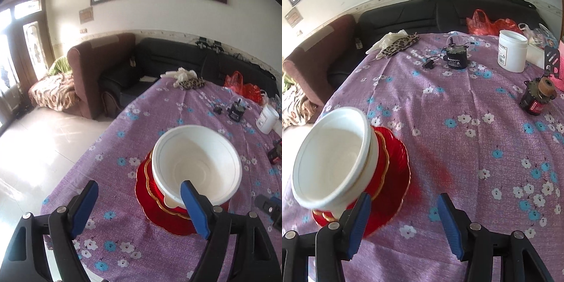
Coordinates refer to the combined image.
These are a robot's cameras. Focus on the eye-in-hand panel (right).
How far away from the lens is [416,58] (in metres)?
0.453

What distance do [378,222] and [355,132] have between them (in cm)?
13.2

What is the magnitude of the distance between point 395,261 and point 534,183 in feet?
0.857

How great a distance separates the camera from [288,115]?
1.412m

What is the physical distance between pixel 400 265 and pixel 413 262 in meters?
0.020

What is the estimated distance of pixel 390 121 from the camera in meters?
0.329

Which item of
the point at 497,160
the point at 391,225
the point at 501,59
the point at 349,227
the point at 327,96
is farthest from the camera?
the point at 327,96

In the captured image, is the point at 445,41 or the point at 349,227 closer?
the point at 349,227

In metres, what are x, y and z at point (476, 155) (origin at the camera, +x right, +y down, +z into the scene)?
(0.091, 0.024, 0.252)

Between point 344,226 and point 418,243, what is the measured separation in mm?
169

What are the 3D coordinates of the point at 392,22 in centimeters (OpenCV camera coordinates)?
(-24.1, -112.9, 112.7)

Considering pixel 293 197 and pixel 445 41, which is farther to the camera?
pixel 445 41

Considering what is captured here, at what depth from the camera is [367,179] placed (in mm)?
163

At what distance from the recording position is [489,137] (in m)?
0.269

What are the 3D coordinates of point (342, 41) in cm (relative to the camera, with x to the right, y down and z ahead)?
(-76.8, -105.1, 117.8)

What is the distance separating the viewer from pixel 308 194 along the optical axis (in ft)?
0.520

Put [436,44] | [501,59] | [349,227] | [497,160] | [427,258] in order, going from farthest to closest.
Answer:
[436,44] → [501,59] → [497,160] → [427,258] → [349,227]

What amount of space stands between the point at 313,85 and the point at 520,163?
147.6cm

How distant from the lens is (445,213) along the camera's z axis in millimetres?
96

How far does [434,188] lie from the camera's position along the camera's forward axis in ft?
0.770

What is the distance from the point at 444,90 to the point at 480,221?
274 millimetres

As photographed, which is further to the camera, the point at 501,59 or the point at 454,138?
the point at 501,59

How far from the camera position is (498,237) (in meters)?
0.069
